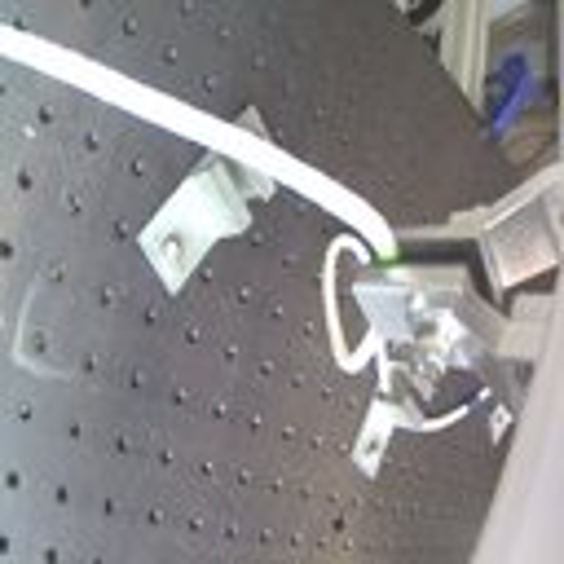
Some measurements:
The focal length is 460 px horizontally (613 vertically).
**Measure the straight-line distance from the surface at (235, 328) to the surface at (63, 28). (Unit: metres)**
0.144 metres

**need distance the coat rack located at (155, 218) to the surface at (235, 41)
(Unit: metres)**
no coat rack in this image

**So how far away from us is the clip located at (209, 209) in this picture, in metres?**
0.227 metres

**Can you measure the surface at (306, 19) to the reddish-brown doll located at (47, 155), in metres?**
no reddish-brown doll visible

